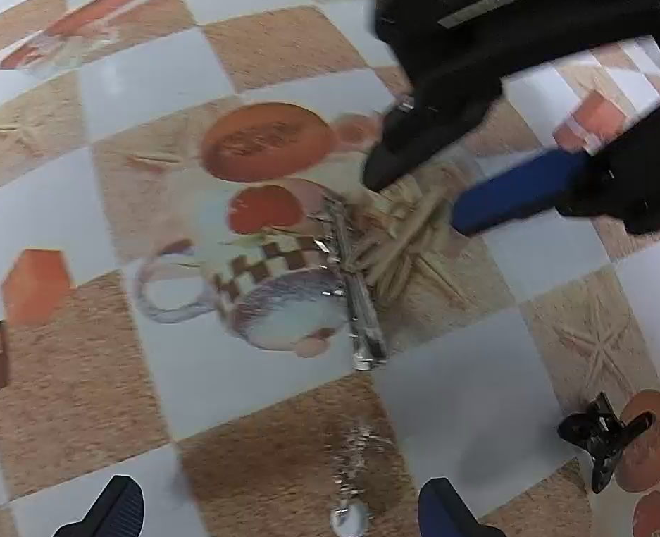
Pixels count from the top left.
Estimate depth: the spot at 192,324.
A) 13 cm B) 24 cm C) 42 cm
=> A
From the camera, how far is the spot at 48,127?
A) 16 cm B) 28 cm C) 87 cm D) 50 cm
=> A
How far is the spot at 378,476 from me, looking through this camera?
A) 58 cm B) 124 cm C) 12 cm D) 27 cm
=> C
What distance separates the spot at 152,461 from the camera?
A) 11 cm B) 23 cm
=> A
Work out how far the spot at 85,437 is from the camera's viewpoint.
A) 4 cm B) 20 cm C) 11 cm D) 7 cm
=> C
